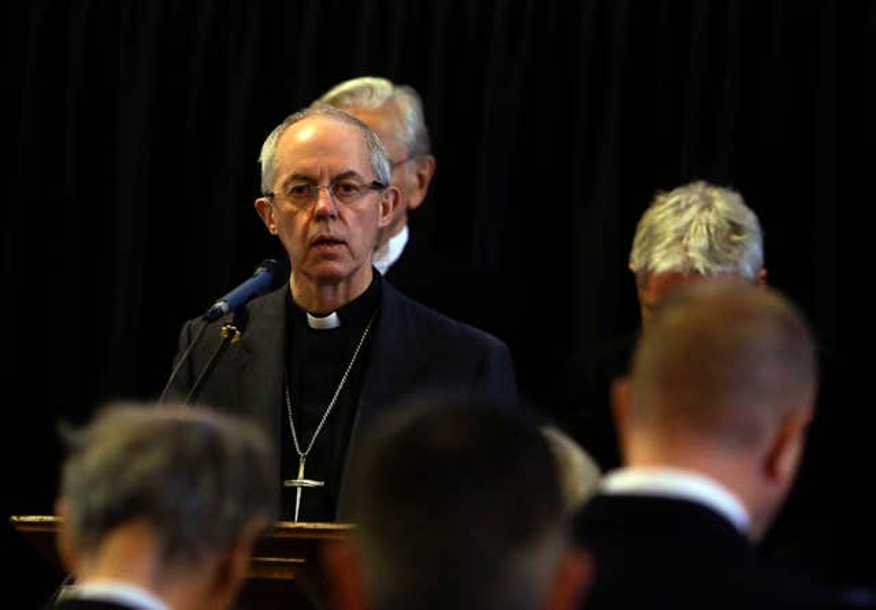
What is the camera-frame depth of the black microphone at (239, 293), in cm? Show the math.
Opposite edges: (210, 322), (280, 262)
Actual size across the view ≈ 22.5 cm
Size in the image = √((280 - 210)² + (322 - 262)²) = 92 px
Focal length ≈ 3450 px
Distance = focal length × actual size / size in the image = 3450 × 22.5 / 92 = 843.8 cm
